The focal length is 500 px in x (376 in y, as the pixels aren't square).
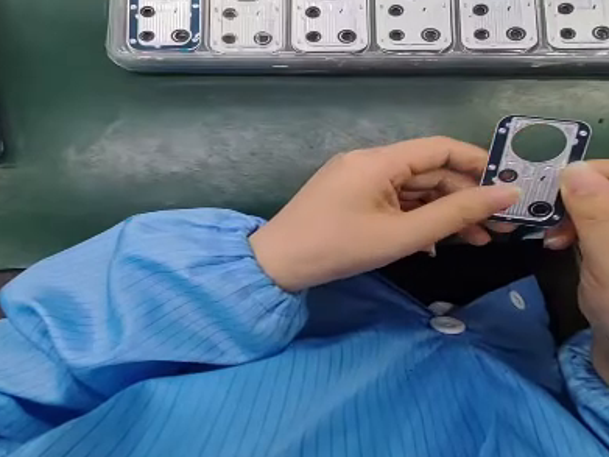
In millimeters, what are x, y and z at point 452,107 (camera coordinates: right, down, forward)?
(84, -90, 274)

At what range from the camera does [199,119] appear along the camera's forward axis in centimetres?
26.9

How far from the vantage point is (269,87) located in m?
0.268

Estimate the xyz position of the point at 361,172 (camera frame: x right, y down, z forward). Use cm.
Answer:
(2.5, -3.2, 21.3)

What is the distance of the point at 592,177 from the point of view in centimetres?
21.6

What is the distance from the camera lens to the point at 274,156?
10.79 inches

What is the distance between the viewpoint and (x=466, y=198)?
0.706 ft

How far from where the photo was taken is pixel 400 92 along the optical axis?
0.272m

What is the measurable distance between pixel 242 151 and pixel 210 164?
0.068 feet

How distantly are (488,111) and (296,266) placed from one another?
16.1 centimetres

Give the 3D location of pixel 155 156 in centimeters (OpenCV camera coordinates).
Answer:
(-8.4, -5.3, 27.1)

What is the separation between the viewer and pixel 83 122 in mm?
267

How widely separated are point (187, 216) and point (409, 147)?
115mm

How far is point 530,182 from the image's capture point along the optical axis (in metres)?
0.227

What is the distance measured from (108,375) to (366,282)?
185mm

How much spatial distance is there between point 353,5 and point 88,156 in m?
0.183

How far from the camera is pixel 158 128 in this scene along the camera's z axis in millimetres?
270
